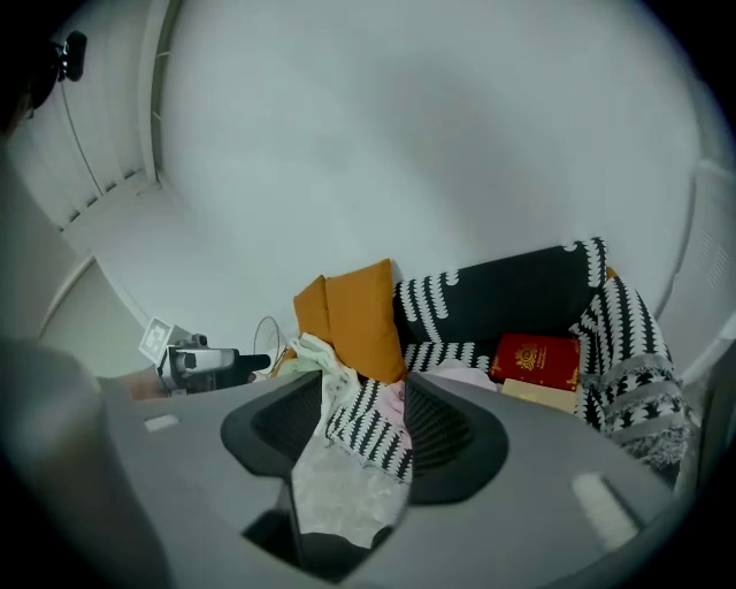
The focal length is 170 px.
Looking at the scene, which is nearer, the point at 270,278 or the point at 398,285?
the point at 398,285

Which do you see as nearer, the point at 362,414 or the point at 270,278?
the point at 362,414

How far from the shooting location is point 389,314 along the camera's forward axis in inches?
28.04

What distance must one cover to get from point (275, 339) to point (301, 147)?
1666mm

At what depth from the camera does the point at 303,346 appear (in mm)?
1068

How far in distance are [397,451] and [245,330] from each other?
1.942 metres

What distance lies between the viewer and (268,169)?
2.229ft

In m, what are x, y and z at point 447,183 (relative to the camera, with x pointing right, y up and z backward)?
(0.246, 0.321, -0.439)

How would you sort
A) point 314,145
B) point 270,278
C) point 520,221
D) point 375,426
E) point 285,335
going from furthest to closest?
point 285,335
point 270,278
point 375,426
point 314,145
point 520,221

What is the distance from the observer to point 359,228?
70.0cm

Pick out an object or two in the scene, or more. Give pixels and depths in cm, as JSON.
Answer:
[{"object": "cloth", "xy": [462, 374], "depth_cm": 51.9}]

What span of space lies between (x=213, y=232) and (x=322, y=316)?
58.35 inches

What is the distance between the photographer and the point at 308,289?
43.92 inches

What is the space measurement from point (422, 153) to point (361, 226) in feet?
1.158

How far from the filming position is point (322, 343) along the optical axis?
99.1 cm

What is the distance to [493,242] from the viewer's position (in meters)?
0.479

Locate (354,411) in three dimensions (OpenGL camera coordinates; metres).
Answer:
(-0.047, -0.567, -0.733)

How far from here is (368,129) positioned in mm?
421
